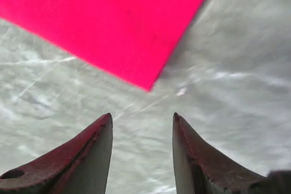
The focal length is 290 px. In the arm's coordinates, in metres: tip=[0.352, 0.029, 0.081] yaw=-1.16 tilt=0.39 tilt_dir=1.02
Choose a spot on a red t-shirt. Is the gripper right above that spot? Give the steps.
Red t-shirt: pixel (149, 67)
Spot straight below the gripper: (166, 64)
Offset right in the image ≈ -0.011 m
Offset up in the image ≈ -0.004 m
Image right, in the arm's axes = (cos(yaw), sin(yaw)) = (cos(-1.16), sin(-1.16)) = (0.399, -0.917)
Image up, in the arm's axes = (-sin(yaw), cos(yaw)) = (0.917, 0.399)
Move = offset right × image right + offset up × image up = -0.011 × (0.399, -0.917) + (-0.004) × (0.917, 0.399) = (-0.008, 0.008) m
Goal = tip + move = (0.352, 0.029) + (-0.008, 0.008) = (0.344, 0.037) m
Length of the move = √((-0.008)² + 0.008²) = 0.011 m
Lined up (within 0.02 m)? 0.011 < 0.02, so yes
